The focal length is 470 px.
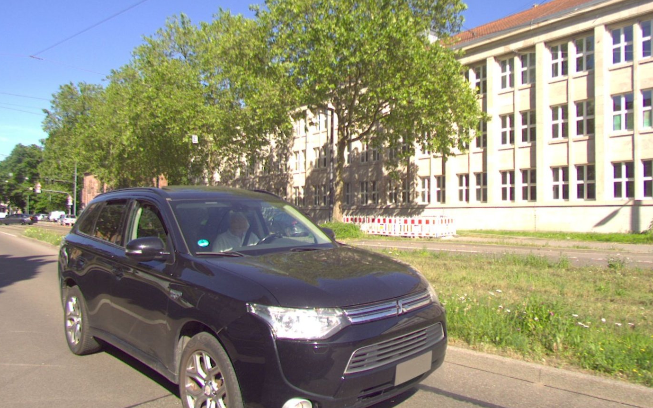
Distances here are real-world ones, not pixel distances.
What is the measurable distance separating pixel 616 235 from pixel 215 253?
24943 millimetres

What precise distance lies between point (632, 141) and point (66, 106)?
6872 centimetres

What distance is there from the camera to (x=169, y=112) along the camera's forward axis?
3335 centimetres

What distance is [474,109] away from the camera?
21120mm

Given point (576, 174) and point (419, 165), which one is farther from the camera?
point (419, 165)

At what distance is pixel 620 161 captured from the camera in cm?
2447

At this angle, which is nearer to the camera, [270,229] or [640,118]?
[270,229]

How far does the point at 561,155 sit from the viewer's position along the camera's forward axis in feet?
88.1

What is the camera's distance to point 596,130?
101 feet

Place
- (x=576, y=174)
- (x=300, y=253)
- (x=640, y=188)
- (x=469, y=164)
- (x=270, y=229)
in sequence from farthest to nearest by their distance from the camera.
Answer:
1. (x=469, y=164)
2. (x=576, y=174)
3. (x=640, y=188)
4. (x=270, y=229)
5. (x=300, y=253)

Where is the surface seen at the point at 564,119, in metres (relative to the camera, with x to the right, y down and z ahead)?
(14.94, -5.13, 29.30)

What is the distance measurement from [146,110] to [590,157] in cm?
3079

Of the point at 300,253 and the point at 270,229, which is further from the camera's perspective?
the point at 270,229

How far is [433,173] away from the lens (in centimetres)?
3402

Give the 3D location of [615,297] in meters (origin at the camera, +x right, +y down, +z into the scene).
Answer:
(4.36, 1.37, 7.06)

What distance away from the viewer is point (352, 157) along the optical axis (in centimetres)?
4037

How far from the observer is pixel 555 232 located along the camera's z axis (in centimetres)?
2668

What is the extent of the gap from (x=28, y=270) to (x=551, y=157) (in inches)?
1021

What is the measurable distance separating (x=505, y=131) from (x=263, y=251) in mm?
28293

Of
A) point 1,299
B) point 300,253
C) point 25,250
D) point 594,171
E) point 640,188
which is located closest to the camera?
point 300,253

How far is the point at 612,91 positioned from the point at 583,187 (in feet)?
16.9

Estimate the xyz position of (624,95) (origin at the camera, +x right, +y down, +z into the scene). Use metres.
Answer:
(15.59, -5.53, 24.37)

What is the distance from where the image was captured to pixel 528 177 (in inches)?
1123
